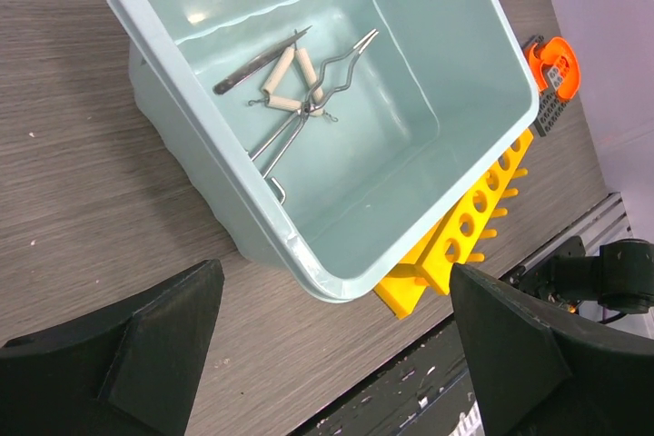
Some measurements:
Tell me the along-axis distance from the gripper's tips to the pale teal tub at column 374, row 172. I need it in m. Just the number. 0.223
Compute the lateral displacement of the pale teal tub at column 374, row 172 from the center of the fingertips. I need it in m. 0.039 right
